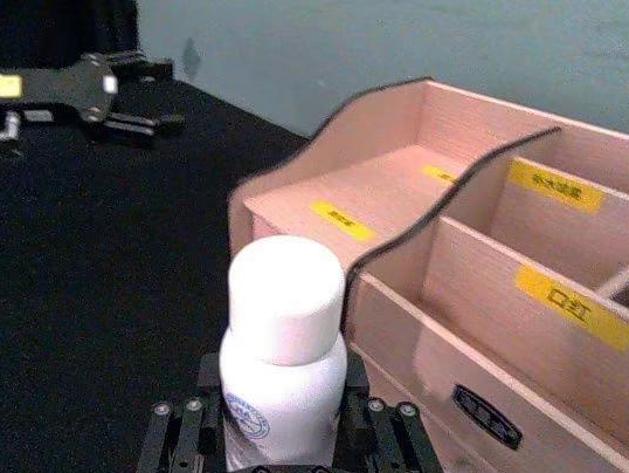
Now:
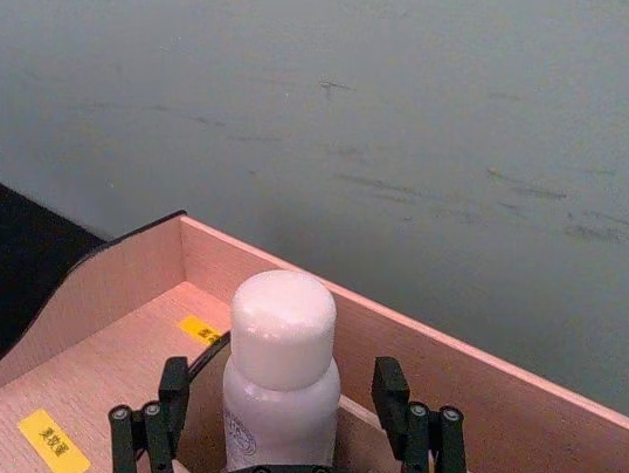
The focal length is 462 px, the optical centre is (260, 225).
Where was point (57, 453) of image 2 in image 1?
[347, 224]
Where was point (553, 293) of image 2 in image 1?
out of view
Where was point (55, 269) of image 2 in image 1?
[263, 152]
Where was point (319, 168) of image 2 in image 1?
[568, 46]
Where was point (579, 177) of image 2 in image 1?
out of view
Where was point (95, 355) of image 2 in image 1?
[354, 178]
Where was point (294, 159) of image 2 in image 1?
[538, 40]
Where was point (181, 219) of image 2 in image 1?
[428, 83]
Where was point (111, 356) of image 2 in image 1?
[368, 180]
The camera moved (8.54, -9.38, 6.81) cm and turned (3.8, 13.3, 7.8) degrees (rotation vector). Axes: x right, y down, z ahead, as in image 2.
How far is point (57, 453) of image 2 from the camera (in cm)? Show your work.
Same point in image 1: (347, 224)
Lens distortion: small
With the camera's turn undone = (347, 224) rotated by (-3.8, -13.3, -7.8) degrees = (240, 250)
Disparity in y = 250 - 453 = -203 px
Pixels from centre = 250 - 225 = 25 px
Depth = (focal length * move down - pixels from centre * move ahead) / disparity = (462 * (-9.38) - 25 * 6.81) / (-203) = (-4333.56 - 170.25) / (-203) = -4503.81 / (-203) = 22.2 cm
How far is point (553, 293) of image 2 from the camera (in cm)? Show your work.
Same point in image 1: out of view, so can't triangulate
Depth by eye ~ 26.0 cm
